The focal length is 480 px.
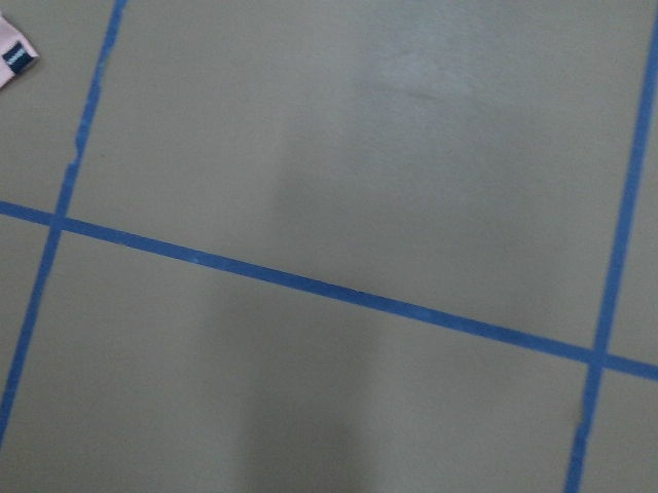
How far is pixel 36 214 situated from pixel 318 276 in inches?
8.77

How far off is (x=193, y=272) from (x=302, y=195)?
3.89 inches

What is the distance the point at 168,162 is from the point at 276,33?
12.9 cm

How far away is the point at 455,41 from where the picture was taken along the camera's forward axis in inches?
13.83

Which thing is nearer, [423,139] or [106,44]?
[423,139]

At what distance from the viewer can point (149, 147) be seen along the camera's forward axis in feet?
1.19

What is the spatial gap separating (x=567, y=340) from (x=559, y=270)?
48 millimetres

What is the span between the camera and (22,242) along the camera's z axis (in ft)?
1.19

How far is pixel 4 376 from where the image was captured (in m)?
0.35

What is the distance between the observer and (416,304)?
0.34m

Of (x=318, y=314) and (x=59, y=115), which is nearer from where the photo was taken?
(x=318, y=314)

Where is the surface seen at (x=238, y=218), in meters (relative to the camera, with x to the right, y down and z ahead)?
(-0.068, -0.020, 0.352)

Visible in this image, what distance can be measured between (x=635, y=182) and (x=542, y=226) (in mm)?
72

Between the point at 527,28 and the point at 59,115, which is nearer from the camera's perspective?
the point at 527,28

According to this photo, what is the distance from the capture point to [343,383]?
0.34 meters

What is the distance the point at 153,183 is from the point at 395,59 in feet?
0.67

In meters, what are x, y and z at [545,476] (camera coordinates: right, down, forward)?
(0.145, 0.156, 0.321)

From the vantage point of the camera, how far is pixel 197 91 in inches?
14.30

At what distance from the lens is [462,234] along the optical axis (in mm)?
339

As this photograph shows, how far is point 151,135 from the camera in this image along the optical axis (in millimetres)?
363

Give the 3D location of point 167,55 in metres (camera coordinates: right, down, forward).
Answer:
(-0.126, -0.147, 0.368)
